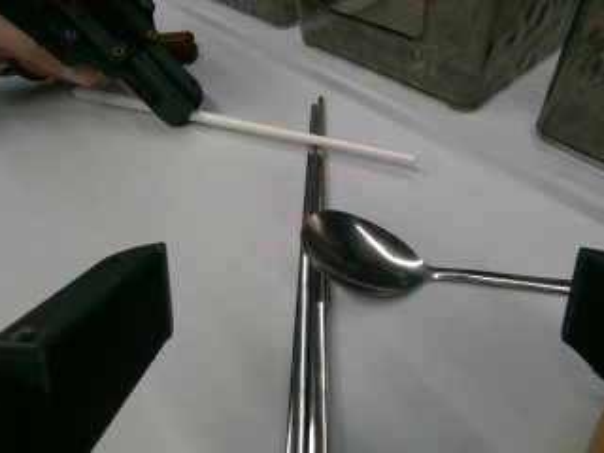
| the spot at (151, 210) z-depth | 8 inches |
| the spoon near (363, 255) z-depth | 6 inches |
| the spot at (36, 214) z-depth | 9 inches |
| the spot at (231, 65) z-depth | 12 inches |
